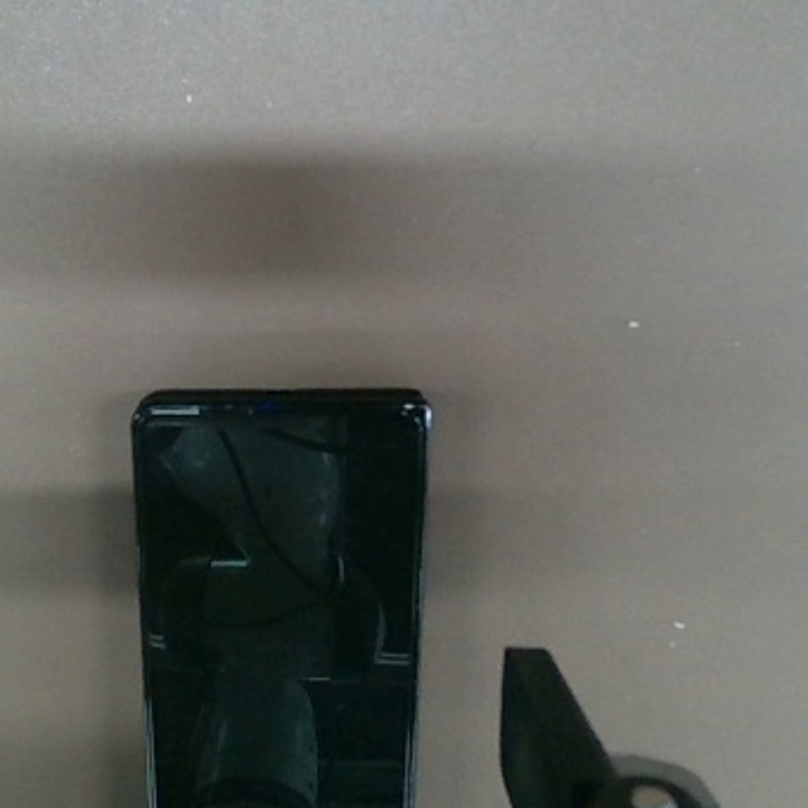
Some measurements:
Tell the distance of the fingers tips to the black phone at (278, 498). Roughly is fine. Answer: 6 centimeters.
